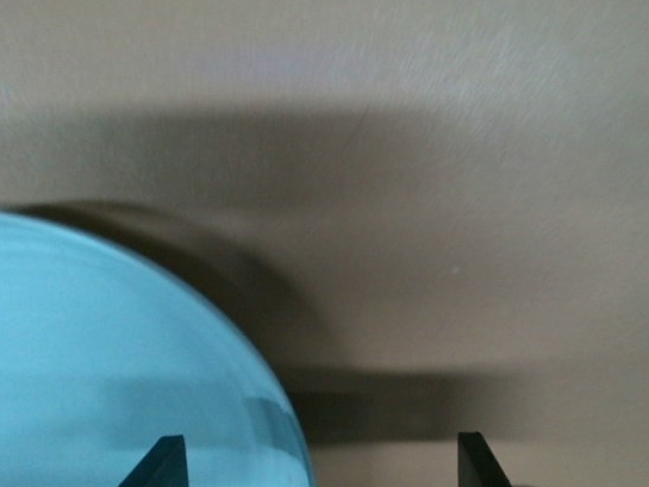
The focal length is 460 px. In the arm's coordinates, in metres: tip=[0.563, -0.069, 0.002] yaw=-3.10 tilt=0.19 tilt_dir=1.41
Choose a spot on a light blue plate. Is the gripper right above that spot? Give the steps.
Light blue plate: at (101, 356)
Going straight down, the gripper lands at: (325, 430)
Error right in the image ≈ -0.077 m
Error up in the image ≈ 0.031 m
Image right, in the arm's axes = (cos(yaw), sin(yaw)) = (cos(-3.10), sin(-3.10)) = (-0.999, -0.042)
Image up, in the arm's axes = (-sin(yaw), cos(yaw)) = (0.042, -0.999)
Move = error right * image right + error up * image up = -0.077 * (-0.999, -0.042) + 0.031 * (0.042, -0.999) = (0.078, -0.028) m
New position = tip + move = (0.563, -0.069) + (0.078, -0.028) = (0.641, -0.097) m
Length of the move = sqrt(0.078^2 + (-0.028)^2) = 0.083 m
Lined up (within 0.02 m)? 0.083 >= 0.02, so no
